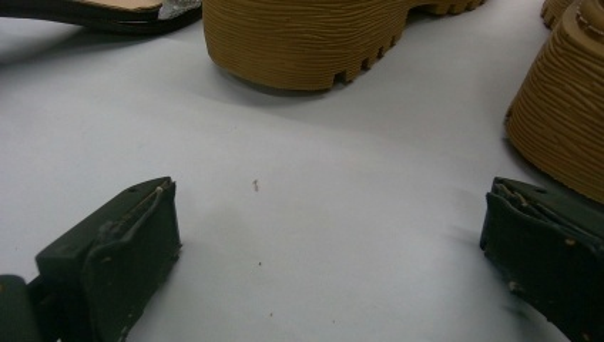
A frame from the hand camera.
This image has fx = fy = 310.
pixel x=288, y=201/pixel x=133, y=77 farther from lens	Pixel x=133, y=77
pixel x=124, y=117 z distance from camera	0.140m
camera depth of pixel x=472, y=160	0.123m
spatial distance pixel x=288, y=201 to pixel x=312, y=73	0.062m
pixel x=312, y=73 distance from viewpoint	0.137m
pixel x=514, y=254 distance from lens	0.074m
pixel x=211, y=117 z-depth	0.139m
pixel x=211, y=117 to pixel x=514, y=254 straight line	0.121m
